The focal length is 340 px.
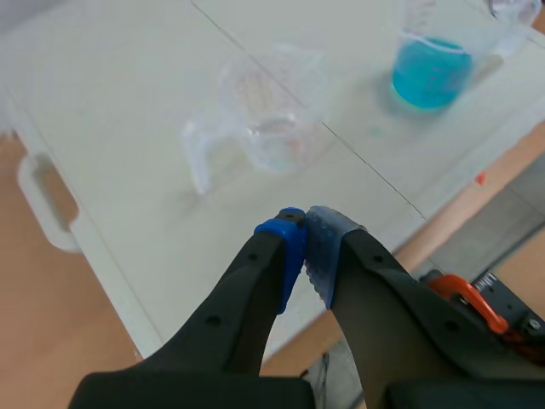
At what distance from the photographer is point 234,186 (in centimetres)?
34.0

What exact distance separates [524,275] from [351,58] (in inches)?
15.80

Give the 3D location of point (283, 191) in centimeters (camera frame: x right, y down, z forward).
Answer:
(0.8, -2.0, 33.3)

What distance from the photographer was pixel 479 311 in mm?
456

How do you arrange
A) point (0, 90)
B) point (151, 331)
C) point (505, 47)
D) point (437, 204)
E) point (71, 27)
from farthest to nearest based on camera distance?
point (71, 27) > point (0, 90) > point (505, 47) > point (437, 204) > point (151, 331)

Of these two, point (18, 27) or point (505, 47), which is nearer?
point (505, 47)

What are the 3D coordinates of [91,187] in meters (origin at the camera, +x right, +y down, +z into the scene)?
(-0.194, -0.026, 0.352)

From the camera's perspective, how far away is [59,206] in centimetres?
35.1

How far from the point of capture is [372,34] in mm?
406

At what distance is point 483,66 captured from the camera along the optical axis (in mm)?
375

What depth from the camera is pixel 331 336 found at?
48.7cm

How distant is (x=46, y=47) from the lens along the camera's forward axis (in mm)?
442

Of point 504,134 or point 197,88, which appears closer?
point 504,134

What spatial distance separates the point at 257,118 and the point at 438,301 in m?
0.327

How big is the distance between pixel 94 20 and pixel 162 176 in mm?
281

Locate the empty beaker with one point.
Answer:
(270, 120)

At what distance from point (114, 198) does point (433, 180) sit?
321mm

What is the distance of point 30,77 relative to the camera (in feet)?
1.388
